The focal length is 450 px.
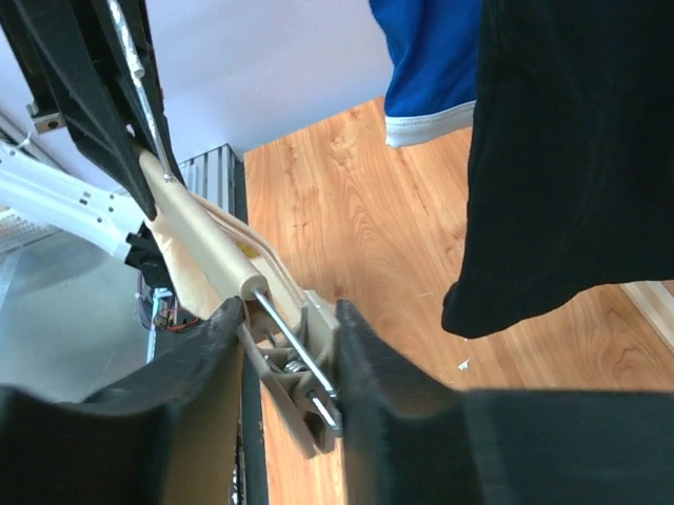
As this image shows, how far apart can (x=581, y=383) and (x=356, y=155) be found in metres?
0.428

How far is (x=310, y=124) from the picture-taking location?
817 mm

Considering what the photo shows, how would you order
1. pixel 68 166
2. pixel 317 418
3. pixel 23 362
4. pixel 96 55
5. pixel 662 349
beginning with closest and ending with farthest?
pixel 317 418 < pixel 96 55 < pixel 662 349 < pixel 23 362 < pixel 68 166

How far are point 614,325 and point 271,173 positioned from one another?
1.690ft

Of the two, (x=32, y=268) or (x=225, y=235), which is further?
(x=32, y=268)

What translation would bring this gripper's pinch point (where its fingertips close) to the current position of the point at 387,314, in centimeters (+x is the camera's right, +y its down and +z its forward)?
(7.1, 5.2, 37.6)

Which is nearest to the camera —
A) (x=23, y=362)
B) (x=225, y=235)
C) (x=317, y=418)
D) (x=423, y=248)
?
(x=317, y=418)

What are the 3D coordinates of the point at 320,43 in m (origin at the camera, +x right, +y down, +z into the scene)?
(-0.026, -0.328, 0.706)

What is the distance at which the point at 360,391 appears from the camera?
7.9 centimetres

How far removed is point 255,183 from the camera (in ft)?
2.412

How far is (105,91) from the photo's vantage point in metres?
0.224

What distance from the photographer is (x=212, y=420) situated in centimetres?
8.6

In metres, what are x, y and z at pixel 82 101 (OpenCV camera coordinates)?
(-0.129, -0.077, 0.220)

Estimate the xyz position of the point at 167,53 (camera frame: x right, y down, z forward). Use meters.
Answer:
(-0.260, -0.307, 0.676)

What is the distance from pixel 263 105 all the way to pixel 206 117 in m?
0.101

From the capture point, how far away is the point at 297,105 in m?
0.782

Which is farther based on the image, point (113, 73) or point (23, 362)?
point (23, 362)

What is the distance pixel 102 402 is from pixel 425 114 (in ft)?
0.743

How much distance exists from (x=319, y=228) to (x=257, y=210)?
12.2 centimetres

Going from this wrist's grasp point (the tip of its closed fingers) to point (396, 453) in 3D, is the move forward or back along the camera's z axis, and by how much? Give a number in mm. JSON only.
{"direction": "back", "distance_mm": 98}

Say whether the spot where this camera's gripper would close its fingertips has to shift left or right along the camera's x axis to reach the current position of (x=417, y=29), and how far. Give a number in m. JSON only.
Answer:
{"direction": "right", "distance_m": 0.054}

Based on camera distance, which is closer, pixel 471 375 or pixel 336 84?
pixel 471 375

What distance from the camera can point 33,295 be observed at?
0.769 m

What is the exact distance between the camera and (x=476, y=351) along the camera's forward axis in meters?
0.467

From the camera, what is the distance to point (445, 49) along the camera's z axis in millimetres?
231

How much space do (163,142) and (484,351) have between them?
1.201ft

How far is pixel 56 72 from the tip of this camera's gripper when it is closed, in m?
0.176
